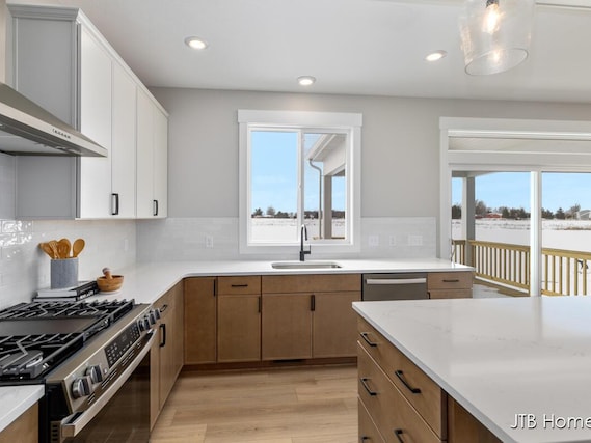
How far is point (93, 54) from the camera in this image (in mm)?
1684

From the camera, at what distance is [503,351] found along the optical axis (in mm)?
1019

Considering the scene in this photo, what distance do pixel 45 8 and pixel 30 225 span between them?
3.66ft

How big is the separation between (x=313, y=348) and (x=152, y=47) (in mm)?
2788

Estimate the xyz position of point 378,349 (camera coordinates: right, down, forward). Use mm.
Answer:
(336, 521, 1321)

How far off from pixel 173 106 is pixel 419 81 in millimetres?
2444

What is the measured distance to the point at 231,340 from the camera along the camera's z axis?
268 centimetres

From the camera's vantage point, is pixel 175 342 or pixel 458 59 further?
pixel 458 59

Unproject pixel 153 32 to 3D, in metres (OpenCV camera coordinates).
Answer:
(-1.03, -1.36, 2.25)

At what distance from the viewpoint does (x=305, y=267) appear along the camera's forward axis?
3276 mm

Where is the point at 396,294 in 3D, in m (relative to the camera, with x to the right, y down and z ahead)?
(0.87, 0.64, 2.84)

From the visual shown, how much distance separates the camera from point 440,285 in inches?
115

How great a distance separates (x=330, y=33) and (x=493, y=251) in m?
3.06

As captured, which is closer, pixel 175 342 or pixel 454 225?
pixel 175 342

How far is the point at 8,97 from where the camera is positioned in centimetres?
105

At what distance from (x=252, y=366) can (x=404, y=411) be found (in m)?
1.95

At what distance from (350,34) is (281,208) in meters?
1.76

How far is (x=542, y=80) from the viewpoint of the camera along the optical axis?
3195 millimetres

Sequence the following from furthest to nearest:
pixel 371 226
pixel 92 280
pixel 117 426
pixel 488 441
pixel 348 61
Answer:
pixel 371 226 > pixel 348 61 > pixel 92 280 > pixel 117 426 > pixel 488 441

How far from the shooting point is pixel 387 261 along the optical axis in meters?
3.30

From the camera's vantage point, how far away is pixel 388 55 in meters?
2.67

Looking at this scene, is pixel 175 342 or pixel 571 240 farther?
pixel 571 240

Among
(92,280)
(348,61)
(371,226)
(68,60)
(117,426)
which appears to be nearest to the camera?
(117,426)
